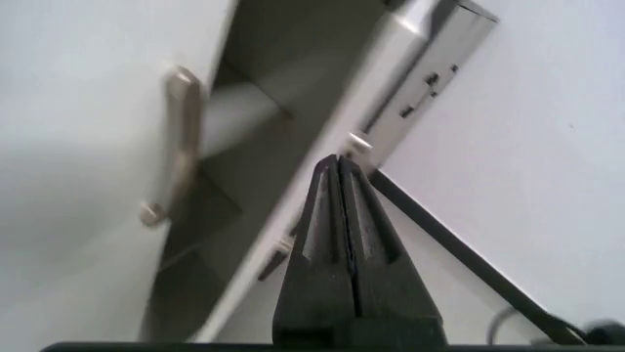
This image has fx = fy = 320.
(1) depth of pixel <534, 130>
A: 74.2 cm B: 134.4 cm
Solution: A
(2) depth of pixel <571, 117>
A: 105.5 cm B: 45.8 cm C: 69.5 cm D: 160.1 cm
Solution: C
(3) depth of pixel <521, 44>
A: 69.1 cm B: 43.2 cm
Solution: A
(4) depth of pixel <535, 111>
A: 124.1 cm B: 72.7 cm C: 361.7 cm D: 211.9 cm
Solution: B
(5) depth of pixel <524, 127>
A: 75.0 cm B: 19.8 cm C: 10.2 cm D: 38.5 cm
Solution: A
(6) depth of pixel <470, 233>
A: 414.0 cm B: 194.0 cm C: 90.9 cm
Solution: C
